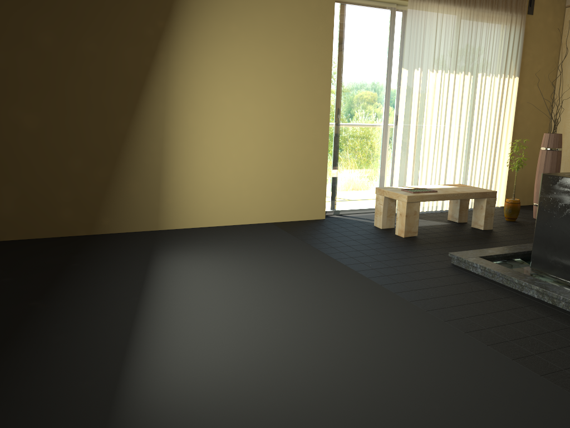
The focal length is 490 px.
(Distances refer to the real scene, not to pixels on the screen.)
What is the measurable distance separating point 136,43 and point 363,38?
2408 millimetres

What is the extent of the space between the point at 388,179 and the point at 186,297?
3457mm

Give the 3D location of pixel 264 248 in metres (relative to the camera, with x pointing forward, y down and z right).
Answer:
(4.13, 0.35, -0.17)

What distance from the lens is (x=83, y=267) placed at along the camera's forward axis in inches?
138

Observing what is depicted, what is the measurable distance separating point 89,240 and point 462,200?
3.75 metres

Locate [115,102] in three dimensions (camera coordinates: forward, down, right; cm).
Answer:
(427, -90, -147)

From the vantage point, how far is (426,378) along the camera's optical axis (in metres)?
2.16

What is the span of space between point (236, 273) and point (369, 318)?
3.56 feet

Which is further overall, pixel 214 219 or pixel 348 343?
pixel 214 219

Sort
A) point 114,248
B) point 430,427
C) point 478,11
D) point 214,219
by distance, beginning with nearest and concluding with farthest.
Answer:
point 430,427 < point 114,248 < point 214,219 < point 478,11

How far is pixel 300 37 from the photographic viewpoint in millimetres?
4838

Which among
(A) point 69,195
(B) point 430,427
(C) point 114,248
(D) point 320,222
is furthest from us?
(D) point 320,222

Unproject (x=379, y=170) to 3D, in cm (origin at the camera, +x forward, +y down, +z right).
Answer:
(571, -41, 110)

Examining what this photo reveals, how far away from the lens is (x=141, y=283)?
3214 millimetres

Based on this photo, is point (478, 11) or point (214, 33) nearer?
point (214, 33)

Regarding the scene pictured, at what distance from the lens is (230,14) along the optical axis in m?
4.52

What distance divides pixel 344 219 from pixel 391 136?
46.1 inches

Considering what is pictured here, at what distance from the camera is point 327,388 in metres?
2.06

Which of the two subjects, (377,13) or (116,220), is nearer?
(116,220)

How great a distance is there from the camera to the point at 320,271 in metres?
3.57

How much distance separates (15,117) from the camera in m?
3.99

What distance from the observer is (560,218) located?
134 inches

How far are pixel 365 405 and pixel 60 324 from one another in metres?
1.63
